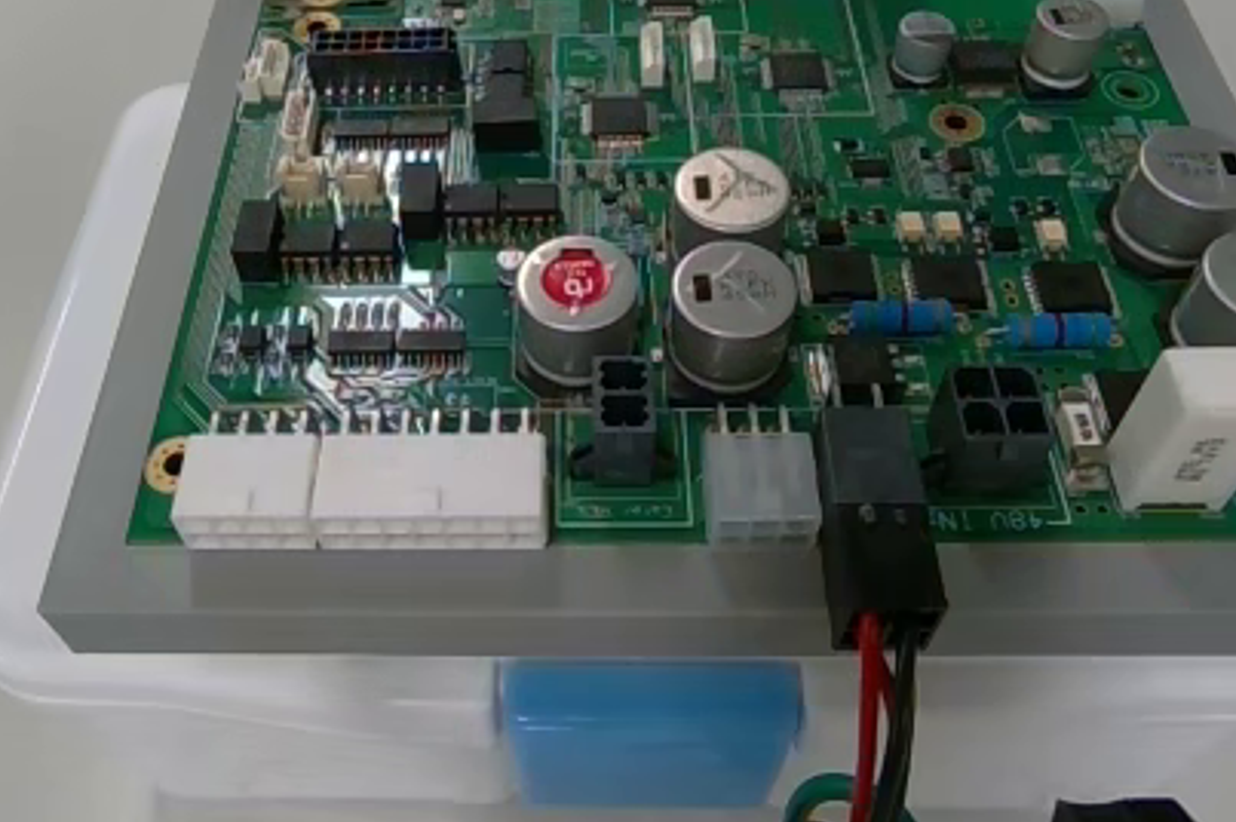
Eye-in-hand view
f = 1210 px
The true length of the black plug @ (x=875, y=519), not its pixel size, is 3 cm.
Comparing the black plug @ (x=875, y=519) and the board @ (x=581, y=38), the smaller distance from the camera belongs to the black plug.
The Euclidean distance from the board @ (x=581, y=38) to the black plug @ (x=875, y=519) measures 12 cm.
